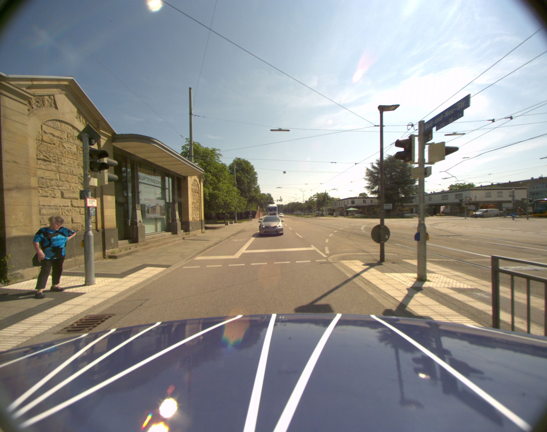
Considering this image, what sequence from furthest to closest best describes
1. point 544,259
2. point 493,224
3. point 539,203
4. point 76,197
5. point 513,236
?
1. point 539,203
2. point 493,224
3. point 513,236
4. point 544,259
5. point 76,197

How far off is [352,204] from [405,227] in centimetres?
5340

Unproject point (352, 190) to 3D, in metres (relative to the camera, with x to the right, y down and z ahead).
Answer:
(13.29, -4.72, 32.78)

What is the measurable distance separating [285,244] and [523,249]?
33.5 ft

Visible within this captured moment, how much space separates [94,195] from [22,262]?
352 cm

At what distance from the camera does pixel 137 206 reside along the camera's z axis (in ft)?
29.5

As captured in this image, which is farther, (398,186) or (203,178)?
(398,186)

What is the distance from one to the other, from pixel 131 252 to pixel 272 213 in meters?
39.6

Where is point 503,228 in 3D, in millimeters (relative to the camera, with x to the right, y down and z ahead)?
(20237, 912, 17005)

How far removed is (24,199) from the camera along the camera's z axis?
4.53m

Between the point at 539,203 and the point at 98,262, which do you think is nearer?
the point at 98,262

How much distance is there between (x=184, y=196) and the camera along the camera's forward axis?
13050 millimetres

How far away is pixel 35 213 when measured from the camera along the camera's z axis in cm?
473

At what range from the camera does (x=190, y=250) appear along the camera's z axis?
347 inches

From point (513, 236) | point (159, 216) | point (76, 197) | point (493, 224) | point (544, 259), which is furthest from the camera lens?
point (493, 224)

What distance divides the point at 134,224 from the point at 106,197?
5.27 feet

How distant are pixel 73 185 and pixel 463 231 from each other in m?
22.0

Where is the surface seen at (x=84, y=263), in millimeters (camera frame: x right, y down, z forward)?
(-5787, 1383, 5850)

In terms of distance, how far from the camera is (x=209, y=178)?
1933 cm

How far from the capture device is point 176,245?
10213mm

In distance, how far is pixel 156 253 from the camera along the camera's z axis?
801cm

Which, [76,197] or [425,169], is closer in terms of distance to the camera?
[425,169]

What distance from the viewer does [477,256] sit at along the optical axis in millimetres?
7132
